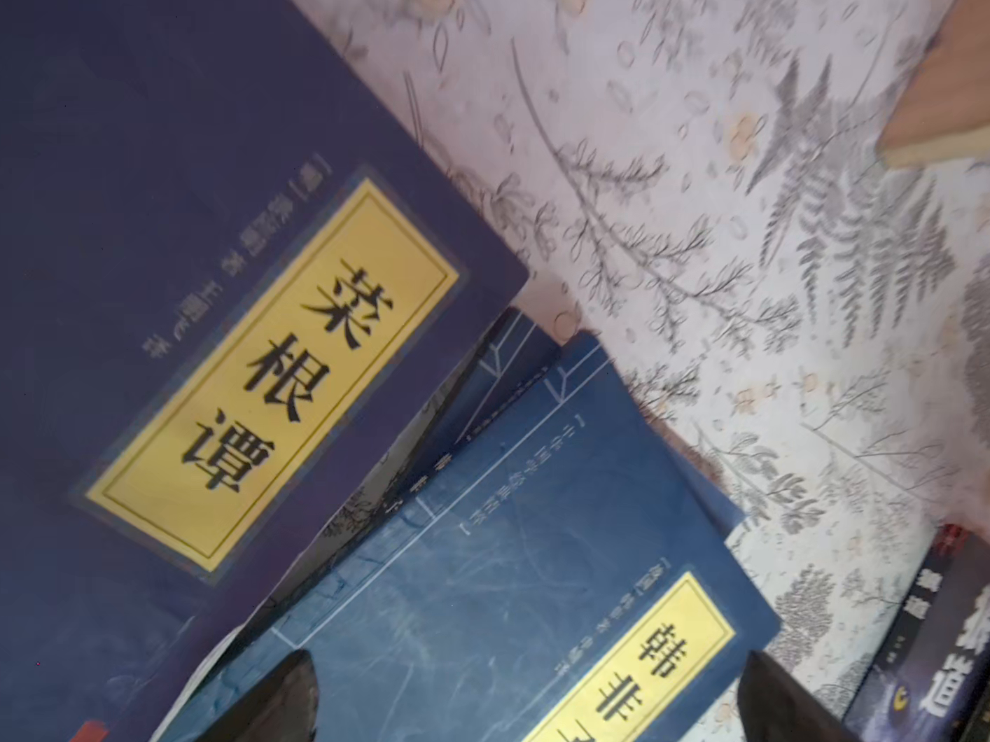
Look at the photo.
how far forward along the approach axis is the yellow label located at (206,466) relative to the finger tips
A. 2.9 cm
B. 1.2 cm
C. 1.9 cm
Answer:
A.
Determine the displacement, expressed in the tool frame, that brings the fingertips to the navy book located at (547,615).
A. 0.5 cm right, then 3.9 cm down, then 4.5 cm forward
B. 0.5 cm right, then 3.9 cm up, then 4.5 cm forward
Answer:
A.
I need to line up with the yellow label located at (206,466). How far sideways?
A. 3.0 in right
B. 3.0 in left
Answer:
B.
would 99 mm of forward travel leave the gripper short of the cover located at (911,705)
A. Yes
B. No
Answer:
A.
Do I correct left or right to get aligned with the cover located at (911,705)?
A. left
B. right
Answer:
B.
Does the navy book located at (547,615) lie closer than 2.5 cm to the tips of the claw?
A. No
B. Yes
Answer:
A.
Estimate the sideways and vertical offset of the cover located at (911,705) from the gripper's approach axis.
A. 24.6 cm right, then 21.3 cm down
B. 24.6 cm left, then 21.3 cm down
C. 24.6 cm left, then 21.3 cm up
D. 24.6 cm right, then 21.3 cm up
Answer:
A.
